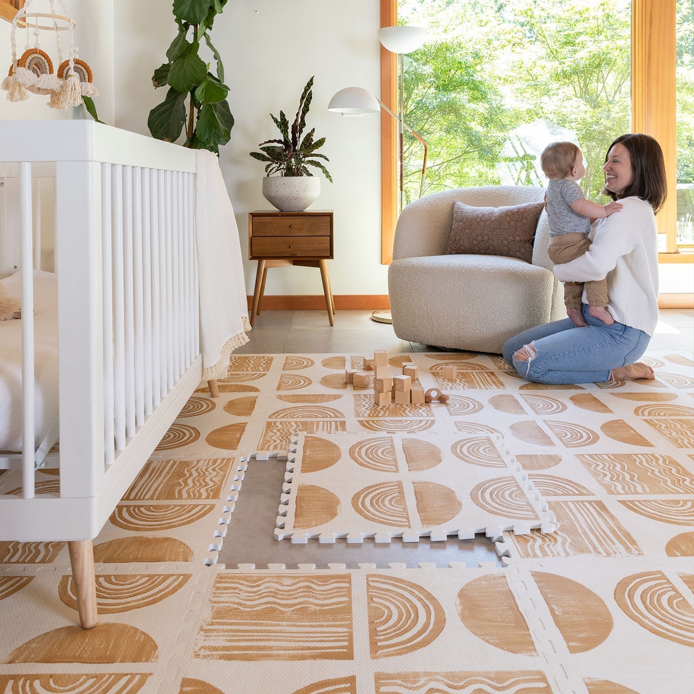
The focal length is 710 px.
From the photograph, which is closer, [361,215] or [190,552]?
[190,552]

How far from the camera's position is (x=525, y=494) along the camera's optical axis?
5.30 feet

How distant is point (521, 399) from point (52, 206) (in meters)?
1.93

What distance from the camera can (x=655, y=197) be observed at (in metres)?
2.49

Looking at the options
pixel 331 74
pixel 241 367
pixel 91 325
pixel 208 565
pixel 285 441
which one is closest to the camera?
pixel 91 325

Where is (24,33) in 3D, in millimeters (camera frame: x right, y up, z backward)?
(-1244, 1211, -2762)

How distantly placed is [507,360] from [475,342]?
185 millimetres

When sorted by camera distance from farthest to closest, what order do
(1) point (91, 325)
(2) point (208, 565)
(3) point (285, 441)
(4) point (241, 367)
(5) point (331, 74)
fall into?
1. (5) point (331, 74)
2. (4) point (241, 367)
3. (3) point (285, 441)
4. (2) point (208, 565)
5. (1) point (91, 325)

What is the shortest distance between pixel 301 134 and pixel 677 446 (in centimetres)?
292

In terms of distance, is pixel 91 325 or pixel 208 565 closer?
pixel 91 325

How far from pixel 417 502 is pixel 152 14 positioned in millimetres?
3553

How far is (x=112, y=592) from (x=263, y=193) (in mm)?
3070

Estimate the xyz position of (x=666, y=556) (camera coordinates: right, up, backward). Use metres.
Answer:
(0.60, -0.39, -1.34)

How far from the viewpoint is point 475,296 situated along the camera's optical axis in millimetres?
2955

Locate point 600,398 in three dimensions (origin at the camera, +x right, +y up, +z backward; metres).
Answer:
(0.85, -0.17, -2.40)

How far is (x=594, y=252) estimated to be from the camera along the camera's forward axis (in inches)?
96.7

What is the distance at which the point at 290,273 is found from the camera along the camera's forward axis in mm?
4371

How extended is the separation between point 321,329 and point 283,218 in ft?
2.10

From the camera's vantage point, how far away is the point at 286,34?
411 cm

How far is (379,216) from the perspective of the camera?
4.31 m

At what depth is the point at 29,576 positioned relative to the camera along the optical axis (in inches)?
50.4

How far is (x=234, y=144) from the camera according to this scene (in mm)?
4207

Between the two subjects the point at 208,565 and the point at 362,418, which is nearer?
the point at 208,565
